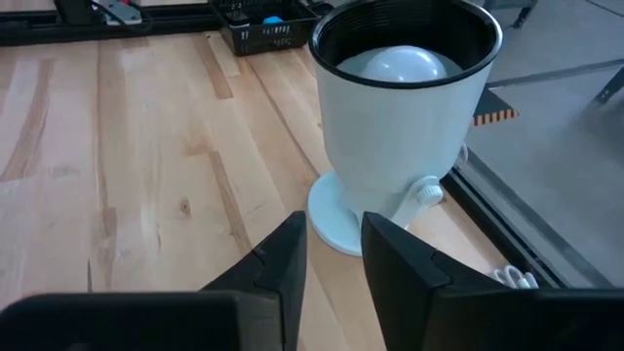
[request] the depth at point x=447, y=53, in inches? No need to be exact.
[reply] 9
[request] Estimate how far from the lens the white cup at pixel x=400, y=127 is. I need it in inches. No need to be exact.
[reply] 7
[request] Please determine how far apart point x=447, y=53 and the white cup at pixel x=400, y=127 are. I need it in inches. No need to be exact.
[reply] 4
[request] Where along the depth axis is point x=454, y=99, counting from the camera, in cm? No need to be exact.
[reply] 16
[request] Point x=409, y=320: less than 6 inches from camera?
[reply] Yep.
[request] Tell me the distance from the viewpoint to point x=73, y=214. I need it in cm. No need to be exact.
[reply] 29
